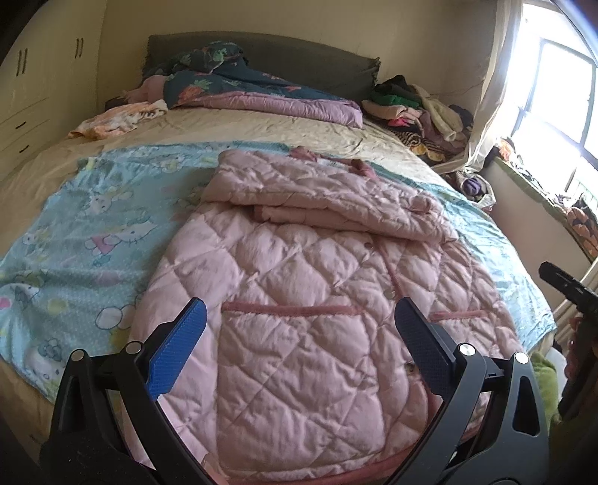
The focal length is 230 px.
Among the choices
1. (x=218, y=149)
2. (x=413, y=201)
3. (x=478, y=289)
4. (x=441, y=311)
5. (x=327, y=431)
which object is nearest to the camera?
(x=327, y=431)

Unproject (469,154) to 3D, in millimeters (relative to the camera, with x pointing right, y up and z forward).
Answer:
(1383, 678, 1398)

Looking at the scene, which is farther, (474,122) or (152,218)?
(474,122)

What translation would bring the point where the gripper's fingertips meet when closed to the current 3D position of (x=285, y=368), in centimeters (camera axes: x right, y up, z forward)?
(-1.1, -7.5, 4.2)

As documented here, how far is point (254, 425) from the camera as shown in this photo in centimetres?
13.3

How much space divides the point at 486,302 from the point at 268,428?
36.3cm

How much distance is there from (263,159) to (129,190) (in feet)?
0.940

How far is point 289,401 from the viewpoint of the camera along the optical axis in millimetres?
152

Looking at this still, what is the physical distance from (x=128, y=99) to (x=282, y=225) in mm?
1711

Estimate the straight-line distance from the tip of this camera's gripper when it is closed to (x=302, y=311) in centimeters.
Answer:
9.6

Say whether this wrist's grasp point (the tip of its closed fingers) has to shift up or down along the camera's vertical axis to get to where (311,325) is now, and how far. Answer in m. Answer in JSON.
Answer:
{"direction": "down", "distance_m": 0.048}

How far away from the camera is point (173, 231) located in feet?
1.007

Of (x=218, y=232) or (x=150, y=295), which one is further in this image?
(x=218, y=232)

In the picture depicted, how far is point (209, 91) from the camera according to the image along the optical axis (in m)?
1.004

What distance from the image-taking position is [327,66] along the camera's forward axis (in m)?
1.610

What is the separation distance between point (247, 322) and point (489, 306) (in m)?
0.366

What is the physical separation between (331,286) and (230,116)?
39.49 inches

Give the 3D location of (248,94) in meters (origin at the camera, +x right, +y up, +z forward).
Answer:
(-0.274, 0.788, 1.063)

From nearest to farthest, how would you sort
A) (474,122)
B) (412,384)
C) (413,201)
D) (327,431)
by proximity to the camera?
1. (327,431)
2. (412,384)
3. (413,201)
4. (474,122)

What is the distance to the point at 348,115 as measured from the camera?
4.044 feet

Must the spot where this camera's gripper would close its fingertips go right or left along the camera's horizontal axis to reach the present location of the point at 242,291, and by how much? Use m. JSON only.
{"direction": "left", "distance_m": 0.057}

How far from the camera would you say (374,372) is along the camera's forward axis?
181 millimetres

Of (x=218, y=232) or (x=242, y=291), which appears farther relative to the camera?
(x=218, y=232)

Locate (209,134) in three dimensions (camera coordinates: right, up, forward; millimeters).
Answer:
(-308, 361, 699)

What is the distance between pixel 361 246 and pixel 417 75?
265.2 cm

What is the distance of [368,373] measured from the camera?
0.180m

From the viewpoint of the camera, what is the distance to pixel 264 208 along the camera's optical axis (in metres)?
0.331
